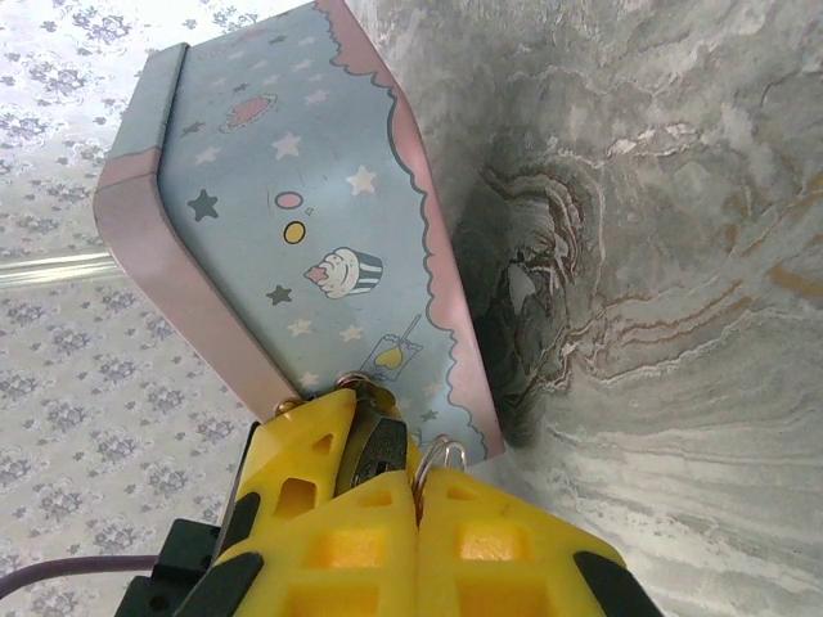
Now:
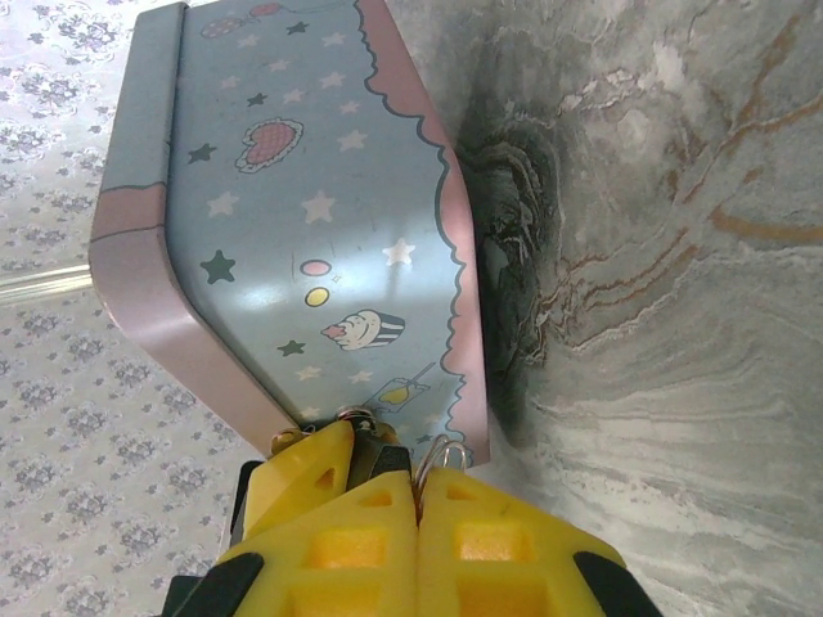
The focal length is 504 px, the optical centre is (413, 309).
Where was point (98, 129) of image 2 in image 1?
[103, 120]
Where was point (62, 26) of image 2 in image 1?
[76, 16]
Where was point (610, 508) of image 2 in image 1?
[629, 539]
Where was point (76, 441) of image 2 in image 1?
[54, 435]
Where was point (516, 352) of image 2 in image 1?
[535, 378]
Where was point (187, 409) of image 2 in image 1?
[171, 408]
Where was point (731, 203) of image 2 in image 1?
[793, 262]
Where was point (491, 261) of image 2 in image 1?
[516, 287]
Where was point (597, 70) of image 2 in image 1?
[656, 120]
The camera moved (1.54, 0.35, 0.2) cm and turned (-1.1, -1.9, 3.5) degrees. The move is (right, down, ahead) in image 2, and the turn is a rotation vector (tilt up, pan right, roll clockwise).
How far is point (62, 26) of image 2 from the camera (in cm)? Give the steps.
In image 1: (76, 16)
Lens distortion: small
With the camera's turn undone = (76, 16) rotated by (1.1, 1.9, -3.5) degrees = (79, 30)
Disparity in x = 79 − 62 = 17 px
Pixels from centre = 79 − 413 = -334 px
Depth = (focal length × move right − pixels from centre × move ahead) ÷ disparity = (504 × 1.54 − (-334) × 0.2) ÷ 17 = (776.16 − (-66.8)) ÷ 17 = 842.96 ÷ 17 = 49.6 cm
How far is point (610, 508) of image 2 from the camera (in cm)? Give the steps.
In image 1: (629, 539)
Lens distortion: small
With the camera's turn undone = (629, 539) rotated by (1.1, 1.9, -3.5) degrees = (661, 517)
Disparity in x = 661 − 610 = 51 px
Pixels from centre = 661 − 413 = 248 px
Depth = (focal length × move right − pixels from centre × move ahead) ÷ disparity = (504 × 1.54 − 248 × 0.2) ÷ 51 = (776.16 − 49.6) ÷ 51 = 726.56 ÷ 51 = 14.2 cm
